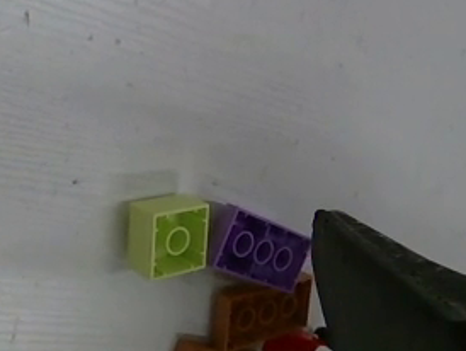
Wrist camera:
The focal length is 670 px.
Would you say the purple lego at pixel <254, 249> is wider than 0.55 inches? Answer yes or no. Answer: yes
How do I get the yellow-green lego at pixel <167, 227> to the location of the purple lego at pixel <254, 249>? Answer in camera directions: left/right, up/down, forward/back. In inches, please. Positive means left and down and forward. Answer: -1.8, 0.6, 1.3
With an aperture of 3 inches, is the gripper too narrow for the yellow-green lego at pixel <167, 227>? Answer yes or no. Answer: no
